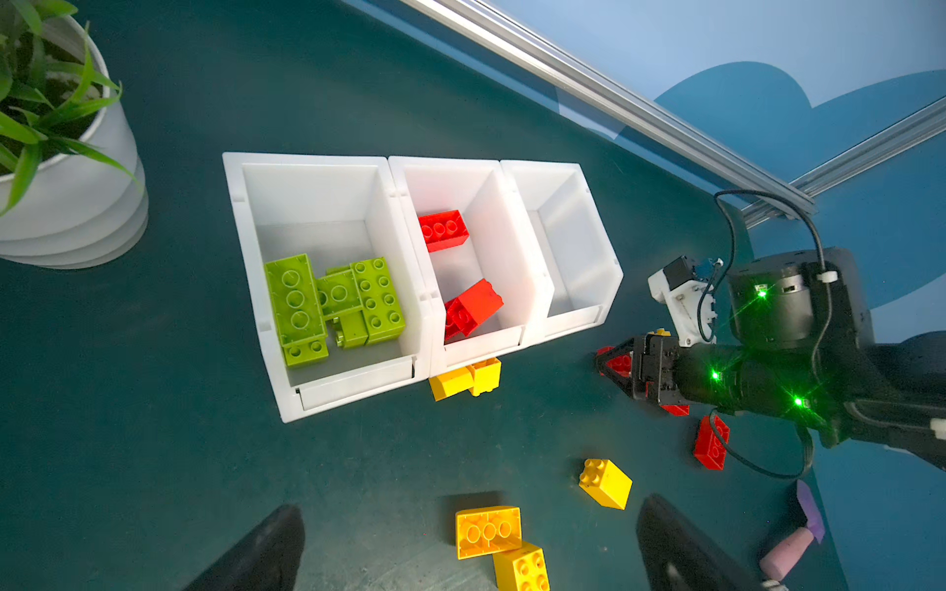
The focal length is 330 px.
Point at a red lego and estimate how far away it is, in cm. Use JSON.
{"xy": [441, 226], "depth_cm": 35.7}
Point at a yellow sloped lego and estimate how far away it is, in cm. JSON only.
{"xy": [490, 526], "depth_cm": 30.0}
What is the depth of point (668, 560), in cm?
7.8
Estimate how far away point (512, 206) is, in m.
0.333
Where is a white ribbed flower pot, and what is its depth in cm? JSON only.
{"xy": [77, 220], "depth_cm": 19.1}
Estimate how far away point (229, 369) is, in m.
0.264
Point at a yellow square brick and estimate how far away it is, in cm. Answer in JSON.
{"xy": [606, 483], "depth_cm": 34.8}
